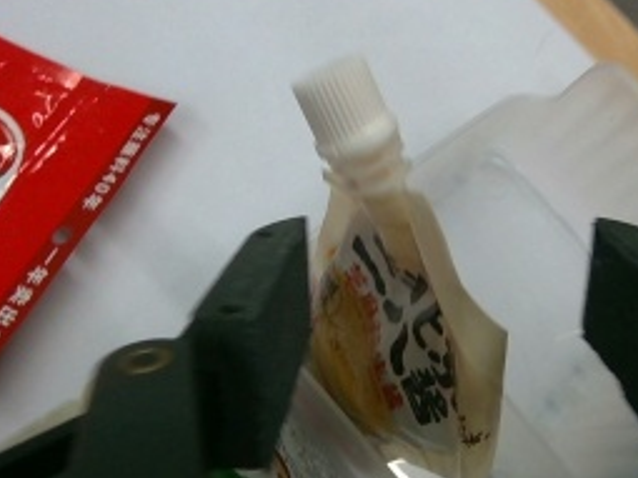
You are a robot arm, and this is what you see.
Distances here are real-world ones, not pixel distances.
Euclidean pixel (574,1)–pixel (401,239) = 398 millimeters
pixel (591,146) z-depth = 257 millimeters
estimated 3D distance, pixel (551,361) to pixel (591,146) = 113 millimeters
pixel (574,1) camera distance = 398 millimeters
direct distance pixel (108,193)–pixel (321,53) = 143 millimeters
